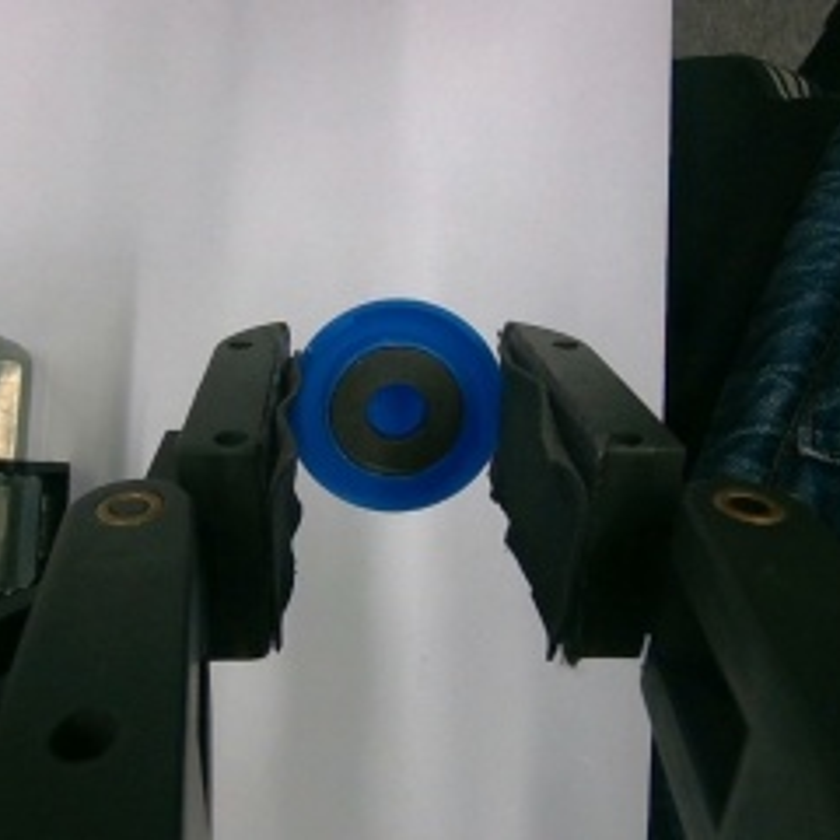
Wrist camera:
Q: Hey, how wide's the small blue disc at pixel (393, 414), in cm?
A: 2.5 cm.
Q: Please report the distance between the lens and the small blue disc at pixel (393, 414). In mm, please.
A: 93 mm.
